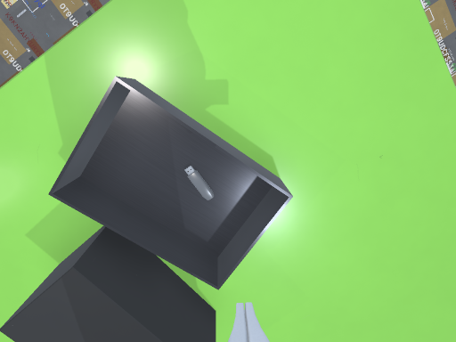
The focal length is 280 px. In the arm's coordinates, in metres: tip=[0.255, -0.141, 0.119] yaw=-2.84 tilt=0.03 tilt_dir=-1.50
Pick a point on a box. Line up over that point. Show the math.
Box: at (112, 299)
Spot straight below the gripper: (230, 197)
Offset right in the image ≈ -0.098 m
Offset up in the image ≈ -0.050 m
Image right, in the arm's axes = (cos(yaw), sin(yaw)) = (cos(-2.84), sin(-2.84)) = (-0.955, -0.297)
Image up, in the arm's axes = (-sin(yaw), cos(yaw)) = (0.297, -0.955)
Move = offset right × image right + offset up × image up = -0.098 × (-0.955, -0.297) + (-0.050) × (0.297, -0.955) = (0.079, 0.077) m
New position = tip + move = (0.255, -0.141) + (0.079, 0.077) = (0.334, -0.064) m
Distance to move = √(0.079² + 0.077²) = 0.110 m
Lined up before the move (within 0.02 m)? 0.110 ≥ 0.02, so no
